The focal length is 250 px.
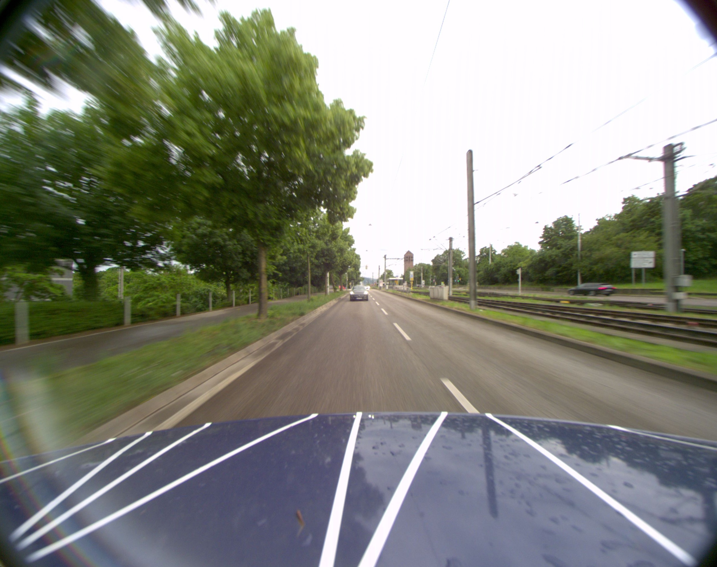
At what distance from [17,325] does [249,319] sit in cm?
586

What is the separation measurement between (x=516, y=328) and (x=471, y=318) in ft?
8.94

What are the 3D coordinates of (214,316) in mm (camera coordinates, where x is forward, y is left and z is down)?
(12529, 7218, 1507)

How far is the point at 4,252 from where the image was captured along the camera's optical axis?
7284 mm

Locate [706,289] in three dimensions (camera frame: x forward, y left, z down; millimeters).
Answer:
(22265, -30674, 300)

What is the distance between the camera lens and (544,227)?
51811mm

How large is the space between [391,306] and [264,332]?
37.5 feet

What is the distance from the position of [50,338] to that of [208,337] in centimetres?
430

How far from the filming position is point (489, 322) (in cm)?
925

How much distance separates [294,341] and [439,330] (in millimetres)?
4846

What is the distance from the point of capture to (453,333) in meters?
8.25

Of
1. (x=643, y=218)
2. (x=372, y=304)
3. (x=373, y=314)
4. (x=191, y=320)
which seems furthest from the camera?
(x=643, y=218)

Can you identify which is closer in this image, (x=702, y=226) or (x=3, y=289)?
(x=3, y=289)

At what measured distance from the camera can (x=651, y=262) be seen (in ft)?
87.2

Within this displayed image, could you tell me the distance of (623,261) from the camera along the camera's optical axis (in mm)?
31486

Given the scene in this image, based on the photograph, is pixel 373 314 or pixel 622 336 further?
pixel 373 314

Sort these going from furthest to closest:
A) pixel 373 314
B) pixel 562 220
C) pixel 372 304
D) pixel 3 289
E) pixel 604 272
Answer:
pixel 562 220 > pixel 604 272 > pixel 3 289 > pixel 372 304 > pixel 373 314

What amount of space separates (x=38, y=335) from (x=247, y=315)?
6.87 m

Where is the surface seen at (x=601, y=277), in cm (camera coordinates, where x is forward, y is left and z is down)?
(3410, -3275, -121)

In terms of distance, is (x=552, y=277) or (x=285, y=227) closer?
(x=285, y=227)

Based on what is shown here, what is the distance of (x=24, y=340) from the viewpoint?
665 centimetres

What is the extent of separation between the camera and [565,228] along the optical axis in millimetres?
47449

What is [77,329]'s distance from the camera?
25.7 ft
